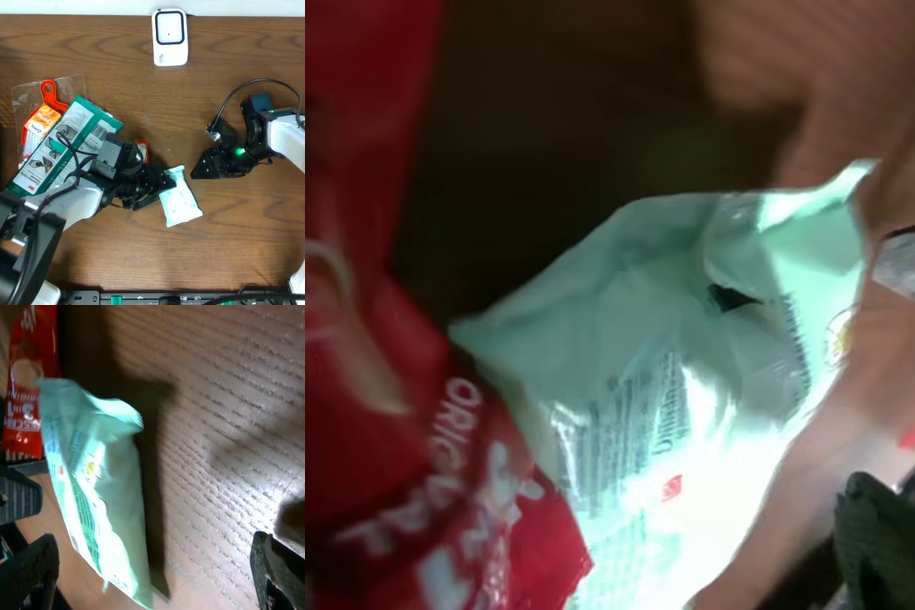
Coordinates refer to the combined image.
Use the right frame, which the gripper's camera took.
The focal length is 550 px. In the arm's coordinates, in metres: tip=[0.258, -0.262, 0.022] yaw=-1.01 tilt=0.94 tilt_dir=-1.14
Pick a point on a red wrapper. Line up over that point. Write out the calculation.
Red wrapper: pixel (306, 305)
Where the gripper would land: (608, 468)
Error right in the picture: about -0.033 m
Error up in the picture: about 0.047 m
Picture right, in the arm's axes = (cos(yaw), sin(yaw)) = (cos(-1.01), sin(-1.01)) = (0.532, -0.847)
Picture up, in the arm's axes = (-sin(yaw), cos(yaw)) = (0.847, 0.532)
Move = error right * picture right + error up * picture up = -0.033 * (0.532, -0.847) + 0.047 * (0.847, 0.532) = (0.022, 0.053) m
Target = tip + move = (0.258, -0.262) + (0.022, 0.053) = (0.280, -0.209) m
Length of the move = sqrt(0.022^2 + 0.053^2) = 0.057 m
Lined up before the move (within 0.02 m)? 0.057 >= 0.02, so no
